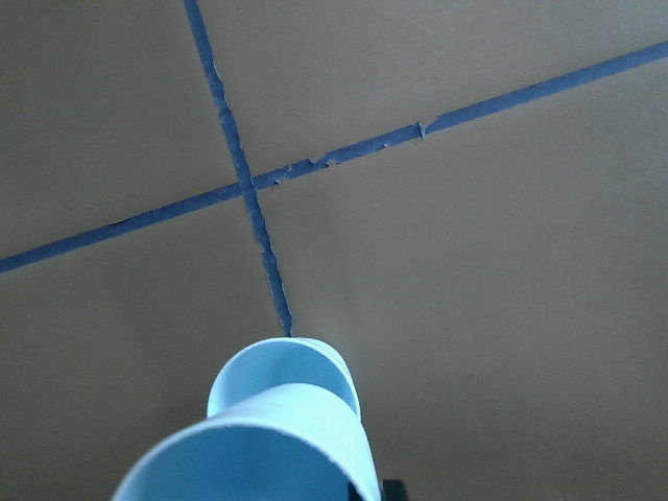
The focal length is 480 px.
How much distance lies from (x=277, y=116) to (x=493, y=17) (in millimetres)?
161

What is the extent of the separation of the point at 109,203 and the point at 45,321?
0.315ft

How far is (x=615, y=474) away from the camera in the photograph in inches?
11.91

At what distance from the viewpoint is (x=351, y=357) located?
0.322 meters

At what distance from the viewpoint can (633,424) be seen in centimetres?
30.3

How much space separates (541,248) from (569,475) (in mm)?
145

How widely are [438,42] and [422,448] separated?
0.889 feet

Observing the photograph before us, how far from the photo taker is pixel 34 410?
340mm

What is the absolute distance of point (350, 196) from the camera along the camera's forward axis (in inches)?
12.89

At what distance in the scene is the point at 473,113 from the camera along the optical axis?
0.323 metres

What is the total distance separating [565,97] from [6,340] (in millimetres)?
422

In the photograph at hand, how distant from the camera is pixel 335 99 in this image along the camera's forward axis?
33.2cm

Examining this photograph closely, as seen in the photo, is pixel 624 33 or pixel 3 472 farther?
pixel 3 472

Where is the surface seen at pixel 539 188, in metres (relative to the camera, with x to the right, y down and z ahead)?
(0.134, -0.040, 0.316)

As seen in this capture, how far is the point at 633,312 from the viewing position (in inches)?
12.10

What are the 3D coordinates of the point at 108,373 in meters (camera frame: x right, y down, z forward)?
(-0.159, 0.087, 0.337)

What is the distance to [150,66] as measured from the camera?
1.134 feet

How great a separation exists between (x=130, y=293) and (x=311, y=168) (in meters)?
0.154

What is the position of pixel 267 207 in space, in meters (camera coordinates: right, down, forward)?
(-0.047, -0.029, 0.332)

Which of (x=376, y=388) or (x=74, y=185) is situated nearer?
(x=376, y=388)
